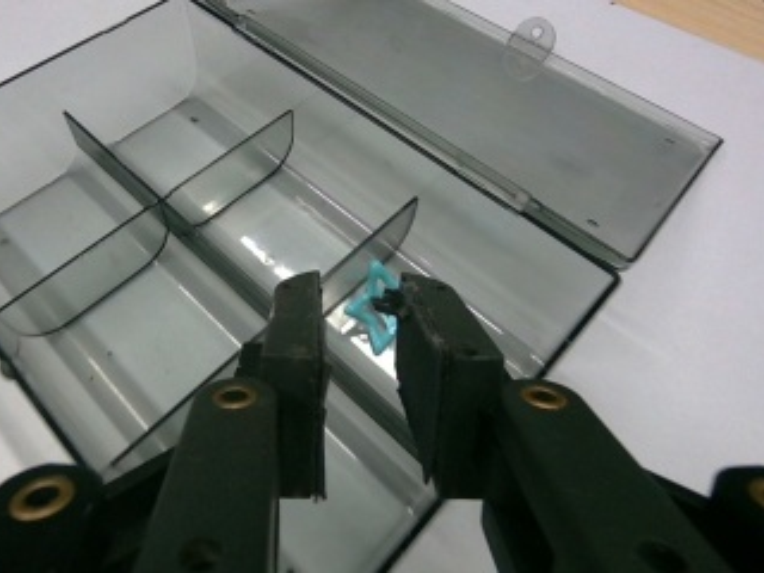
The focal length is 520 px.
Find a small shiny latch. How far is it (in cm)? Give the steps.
Location: (533, 39)
Endpoints: (512, 38), (545, 57)
Size in the image = sqrt((545 - 512)^2 + (57 - 38)^2) = 38 px
Actual size ≈ 1.8 cm
Distance from the camera = focal length * actual size / size in the image = 520 * 1.8 / 38 = 24.6 cm
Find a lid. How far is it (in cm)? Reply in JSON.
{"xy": [557, 142], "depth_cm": 21.5}
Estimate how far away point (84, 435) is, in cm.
15.5
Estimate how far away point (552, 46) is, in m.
0.247
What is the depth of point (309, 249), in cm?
18.7
